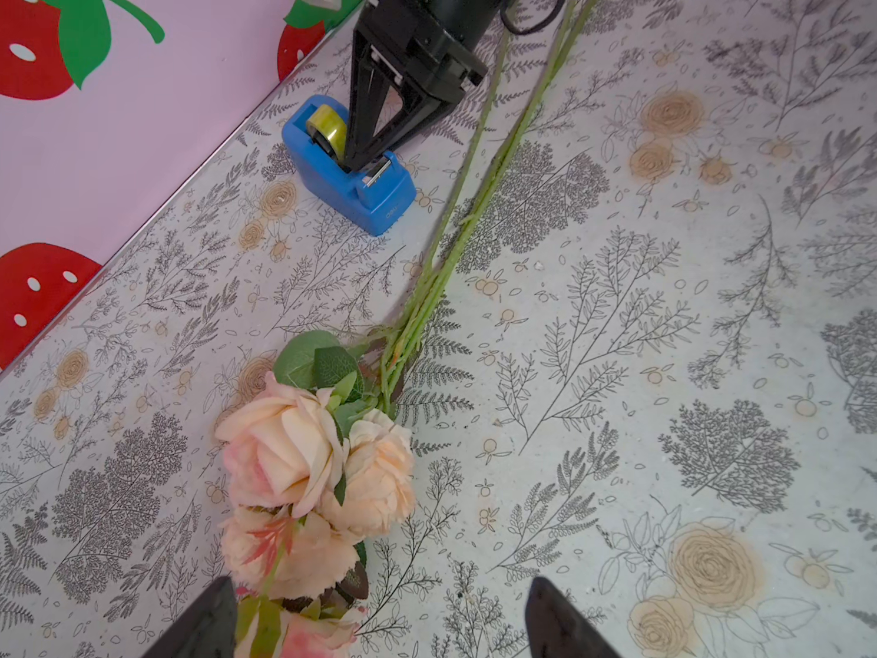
Where does the yellowish tape roll sit laterally compared with the fingertips?
Should be 1.8 inches to the left.
Forward gap along the gripper's pointing direction between gripper tips and the leaf near (83,25)?
13.1 inches more.
Relative to my gripper, is the leaf near (83,25) on the left or the right?
Left, I think.
how much further does the gripper need to advance to be level with the yellowish tape roll
It's 11.2 inches.
In the gripper's frame, where vertically is the leaf near (83,25) compared with the gripper's line of pointing?
Shift 6.8 inches up to line up.
According to the camera on the gripper, do we move up or down to point at the yellowish tape roll?
Go up to aim at the yellowish tape roll.
